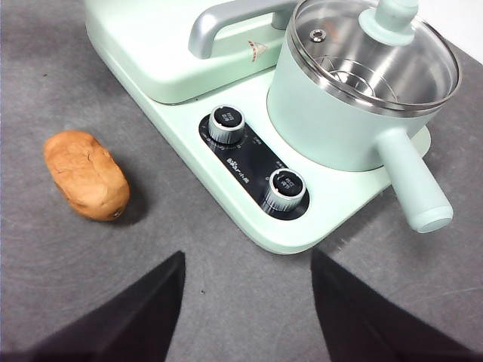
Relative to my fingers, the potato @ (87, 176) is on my left.
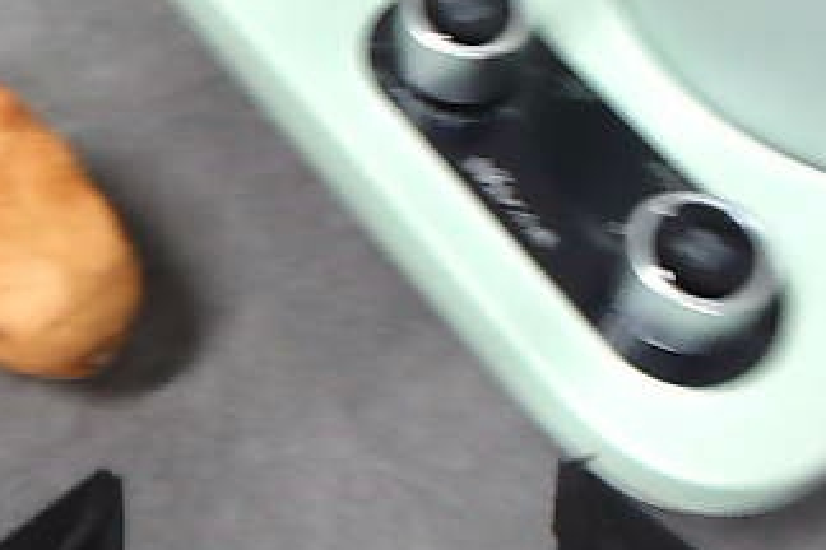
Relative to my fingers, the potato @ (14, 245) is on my left.
